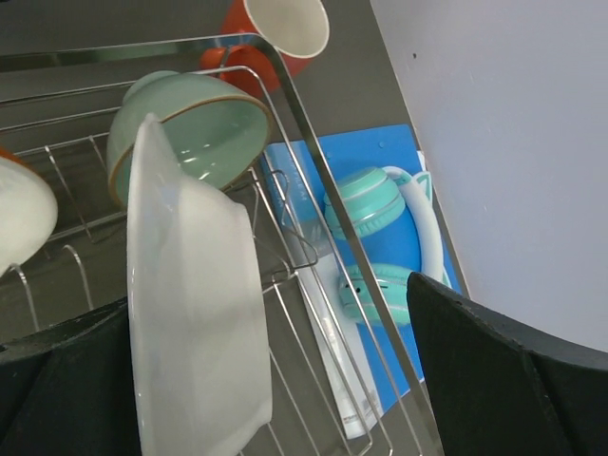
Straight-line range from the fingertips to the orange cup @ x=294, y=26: 29.1 centimeters.
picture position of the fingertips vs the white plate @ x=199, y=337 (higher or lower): Higher.
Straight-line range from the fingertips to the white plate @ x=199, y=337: 4.6 centimeters.
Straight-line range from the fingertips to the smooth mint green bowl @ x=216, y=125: 17.1 centimeters.
